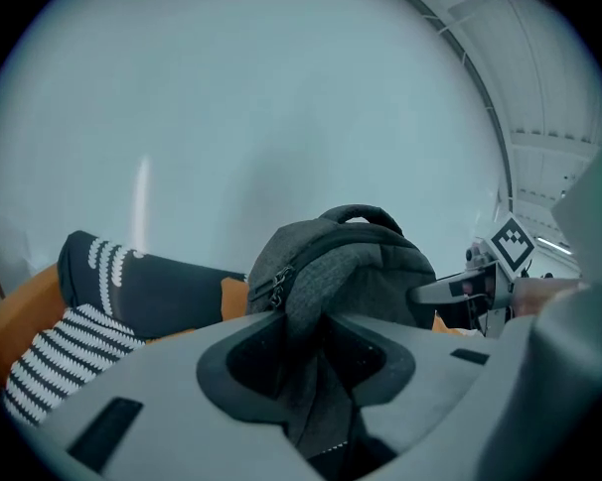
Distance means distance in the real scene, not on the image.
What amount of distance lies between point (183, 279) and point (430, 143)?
4.231ft

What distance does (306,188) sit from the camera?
0.484 meters

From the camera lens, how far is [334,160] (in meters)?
0.479

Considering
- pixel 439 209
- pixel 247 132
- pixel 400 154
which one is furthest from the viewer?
pixel 439 209

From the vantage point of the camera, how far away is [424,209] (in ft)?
2.263

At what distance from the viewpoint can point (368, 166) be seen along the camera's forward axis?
0.520 m

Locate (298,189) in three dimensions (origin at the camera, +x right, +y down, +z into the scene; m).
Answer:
(-0.009, -0.167, 0.479)

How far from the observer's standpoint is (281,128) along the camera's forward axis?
40.2 cm

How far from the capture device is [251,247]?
1.615ft

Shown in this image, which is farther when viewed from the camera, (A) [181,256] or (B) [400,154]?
(B) [400,154]

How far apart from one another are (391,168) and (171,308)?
999mm

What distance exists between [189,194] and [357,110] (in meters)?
0.655

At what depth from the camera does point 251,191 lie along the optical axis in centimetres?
44.0

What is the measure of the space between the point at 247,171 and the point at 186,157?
0.644 feet

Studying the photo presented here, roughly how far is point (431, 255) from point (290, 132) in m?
1.119

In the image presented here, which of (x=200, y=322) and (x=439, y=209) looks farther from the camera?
(x=439, y=209)

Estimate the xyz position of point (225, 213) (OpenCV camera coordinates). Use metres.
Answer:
(-0.234, -0.083, 0.438)

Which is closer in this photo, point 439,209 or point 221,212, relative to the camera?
point 221,212

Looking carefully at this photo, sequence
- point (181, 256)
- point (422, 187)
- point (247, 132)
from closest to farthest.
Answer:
point (247, 132)
point (181, 256)
point (422, 187)

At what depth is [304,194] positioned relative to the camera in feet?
1.604

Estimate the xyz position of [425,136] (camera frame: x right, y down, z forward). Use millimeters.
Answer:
(654, -550, 551)

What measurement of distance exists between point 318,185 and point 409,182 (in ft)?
1.603

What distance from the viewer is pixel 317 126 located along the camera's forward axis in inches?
16.79
